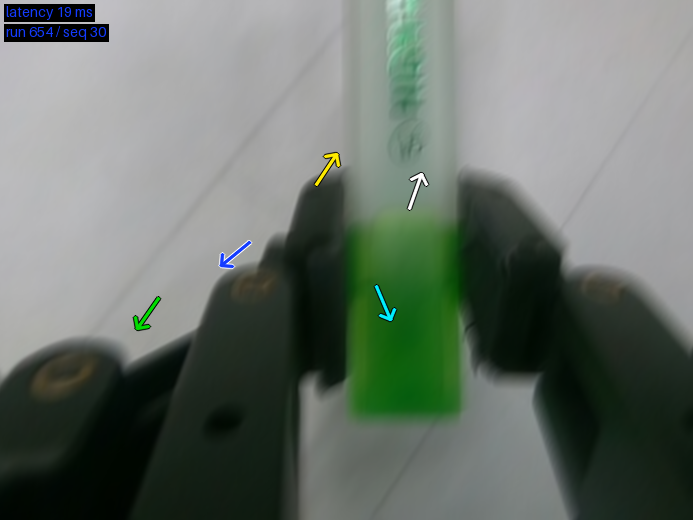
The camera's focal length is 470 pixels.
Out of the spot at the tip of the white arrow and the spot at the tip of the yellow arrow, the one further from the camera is the spot at the tip of the yellow arrow.
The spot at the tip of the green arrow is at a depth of 14 cm.
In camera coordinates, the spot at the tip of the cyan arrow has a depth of 9 cm.
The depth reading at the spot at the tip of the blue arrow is 14 cm.
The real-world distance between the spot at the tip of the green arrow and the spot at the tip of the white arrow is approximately 10 cm.
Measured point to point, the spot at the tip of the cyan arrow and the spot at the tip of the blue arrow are 7 cm apart.
